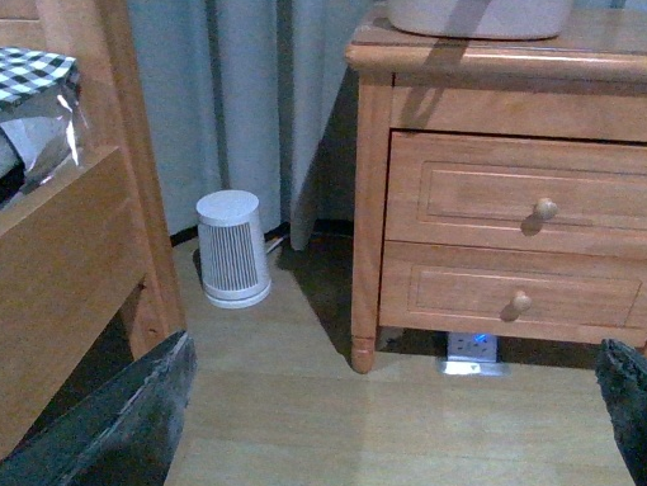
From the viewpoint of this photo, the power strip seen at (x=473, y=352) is 80.2 cm away.
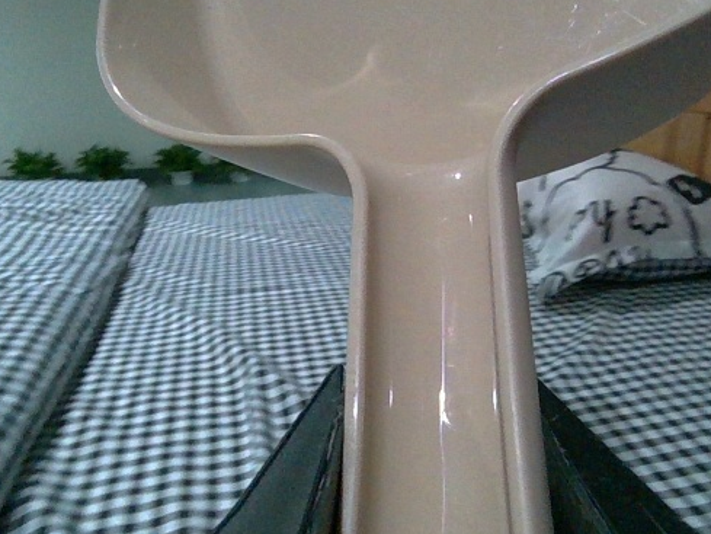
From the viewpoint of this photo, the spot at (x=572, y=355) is 72.9 cm away.
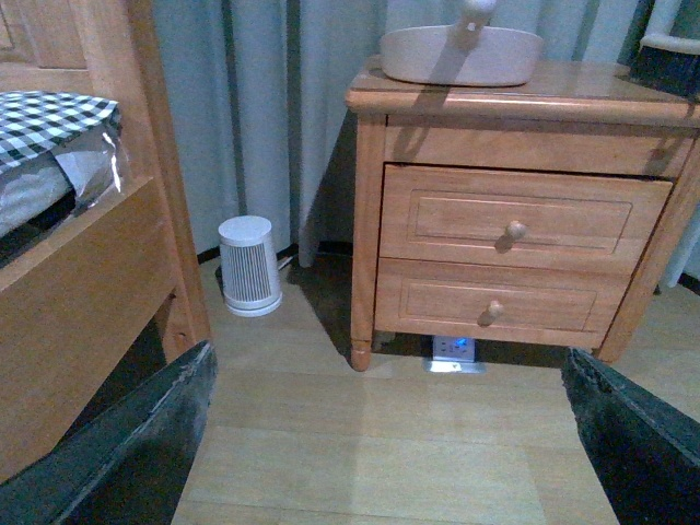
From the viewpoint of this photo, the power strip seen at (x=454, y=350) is 83.1 cm away.
